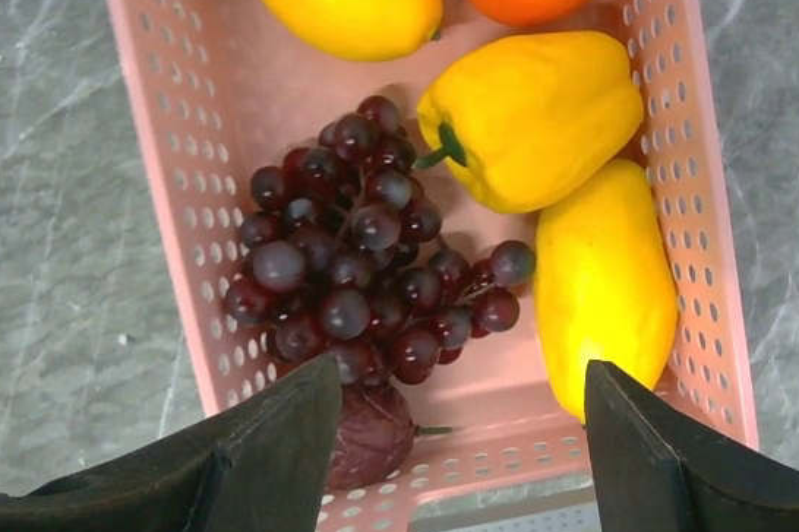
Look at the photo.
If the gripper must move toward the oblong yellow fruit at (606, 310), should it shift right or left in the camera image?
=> Right.
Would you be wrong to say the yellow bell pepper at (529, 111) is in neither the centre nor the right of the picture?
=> Yes.
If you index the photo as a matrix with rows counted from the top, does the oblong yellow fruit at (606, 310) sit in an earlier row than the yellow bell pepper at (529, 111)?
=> No.
